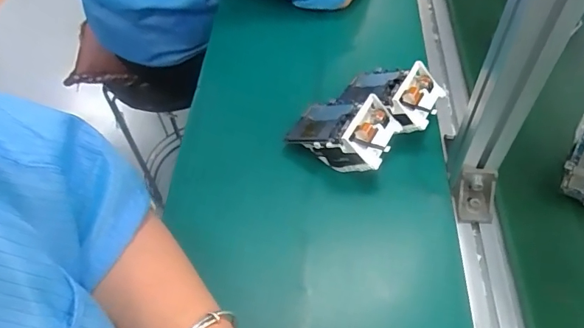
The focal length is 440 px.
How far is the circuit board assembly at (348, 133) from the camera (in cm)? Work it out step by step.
Opposite edges: (288, 133), (398, 133)
Actual size ≈ 12.2 cm
Apparent size = 398 - 288 = 110 px
Distance = focal length · actual size / apparent size = 440 · 12.2 / 110 = 48.8 cm
